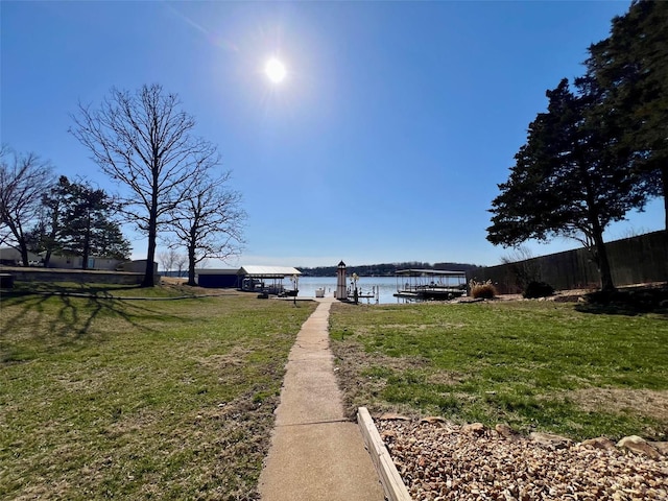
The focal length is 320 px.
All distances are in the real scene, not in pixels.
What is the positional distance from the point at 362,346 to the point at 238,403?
340 centimetres

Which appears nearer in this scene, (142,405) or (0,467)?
(0,467)

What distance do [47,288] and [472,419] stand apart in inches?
692

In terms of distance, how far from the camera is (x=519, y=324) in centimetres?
858

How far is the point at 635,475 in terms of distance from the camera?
2.15 metres

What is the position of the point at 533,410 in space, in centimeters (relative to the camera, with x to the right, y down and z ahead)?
(211, 169, 335)

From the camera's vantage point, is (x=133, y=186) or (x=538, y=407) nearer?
(x=538, y=407)

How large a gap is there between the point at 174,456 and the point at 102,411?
63.5 inches

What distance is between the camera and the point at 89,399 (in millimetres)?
4004

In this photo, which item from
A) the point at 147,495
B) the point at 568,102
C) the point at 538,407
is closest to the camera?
the point at 147,495

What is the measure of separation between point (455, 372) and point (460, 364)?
430mm

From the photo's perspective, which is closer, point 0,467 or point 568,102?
point 0,467

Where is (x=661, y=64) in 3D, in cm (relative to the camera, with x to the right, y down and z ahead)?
(832, -474, 809)

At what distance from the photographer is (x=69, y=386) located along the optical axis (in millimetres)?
4473

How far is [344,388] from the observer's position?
13.8ft

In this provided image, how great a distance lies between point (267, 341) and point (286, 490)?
529 centimetres

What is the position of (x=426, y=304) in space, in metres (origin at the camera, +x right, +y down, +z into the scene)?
(4.76, 2.77, 16.39)

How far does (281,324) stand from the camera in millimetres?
10281

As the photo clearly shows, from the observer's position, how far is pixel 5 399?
399 centimetres

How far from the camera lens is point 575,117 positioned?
12.0m

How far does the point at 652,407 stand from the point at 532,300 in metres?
10.9

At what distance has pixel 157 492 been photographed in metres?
2.25

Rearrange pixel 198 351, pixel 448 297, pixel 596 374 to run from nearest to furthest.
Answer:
pixel 596 374, pixel 198 351, pixel 448 297
